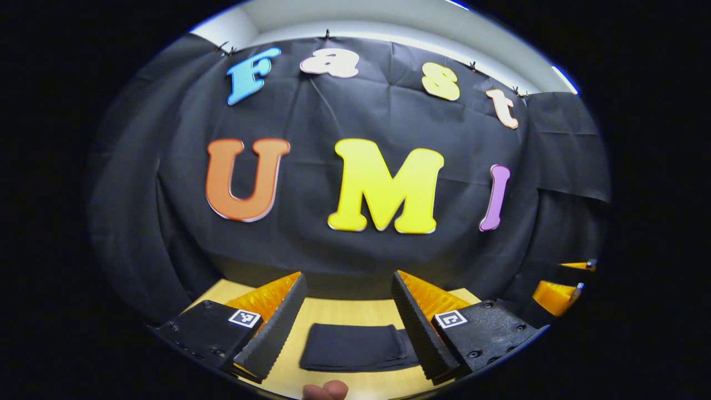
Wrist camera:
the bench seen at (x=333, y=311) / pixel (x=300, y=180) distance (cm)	55.2
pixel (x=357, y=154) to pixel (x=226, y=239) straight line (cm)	54.5
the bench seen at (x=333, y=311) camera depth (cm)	56.0
